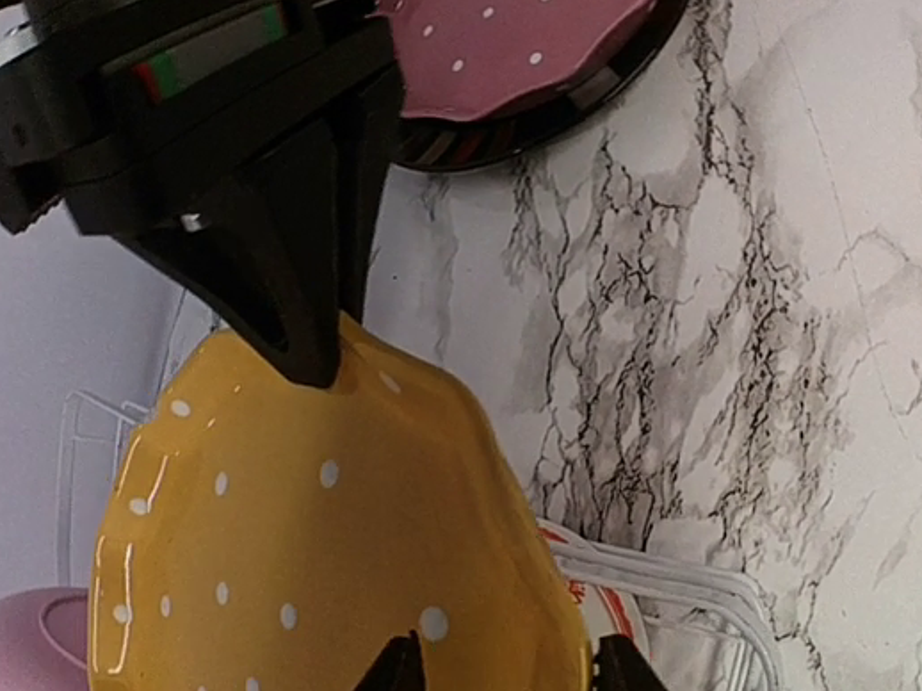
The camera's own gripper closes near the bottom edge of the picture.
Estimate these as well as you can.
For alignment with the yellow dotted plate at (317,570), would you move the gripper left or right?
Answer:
left
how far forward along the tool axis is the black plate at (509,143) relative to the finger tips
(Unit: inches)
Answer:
8.5 in
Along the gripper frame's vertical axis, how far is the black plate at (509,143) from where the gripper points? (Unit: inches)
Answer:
up by 2.6 in
